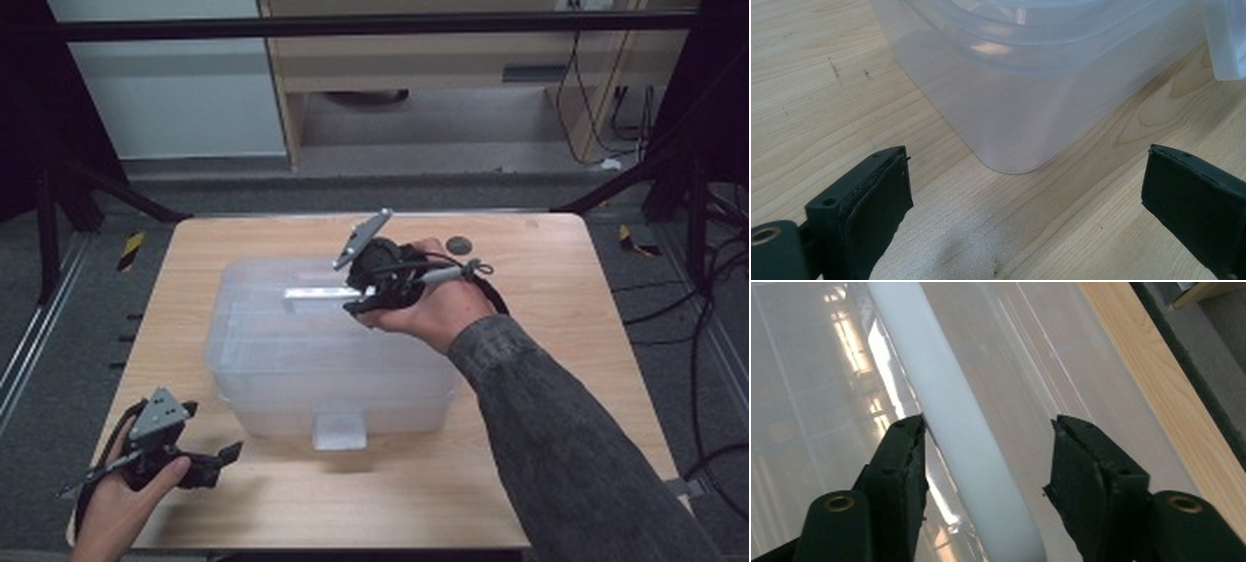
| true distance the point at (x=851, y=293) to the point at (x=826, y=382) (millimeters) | 95 |
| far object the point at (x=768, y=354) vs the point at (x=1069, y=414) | point at (x=1069, y=414) |
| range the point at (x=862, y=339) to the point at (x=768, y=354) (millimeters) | 80 |
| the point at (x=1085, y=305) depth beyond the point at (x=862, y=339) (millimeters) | 107 |
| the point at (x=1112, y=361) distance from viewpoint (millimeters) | 406 |
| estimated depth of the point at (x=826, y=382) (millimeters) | 289 |
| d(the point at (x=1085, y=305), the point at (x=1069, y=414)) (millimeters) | 142 |
